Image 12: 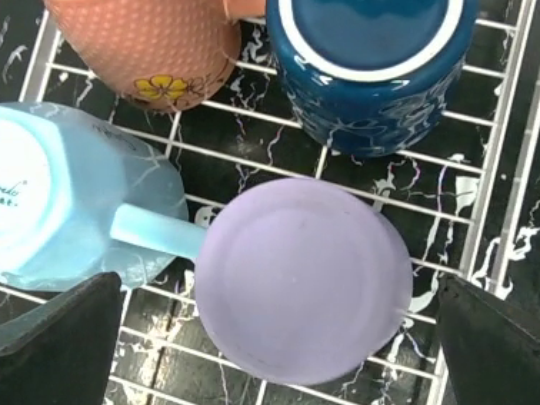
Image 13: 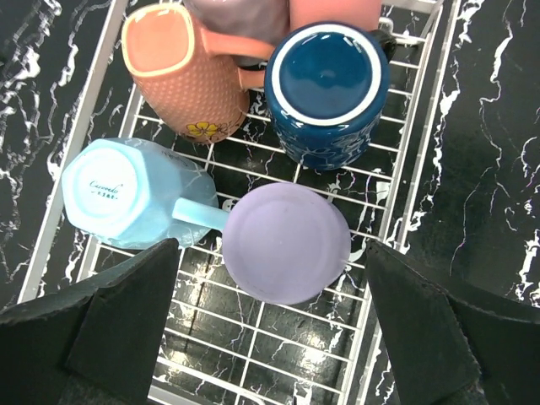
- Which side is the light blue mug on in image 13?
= left
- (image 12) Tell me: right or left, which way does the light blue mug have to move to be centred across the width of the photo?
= right
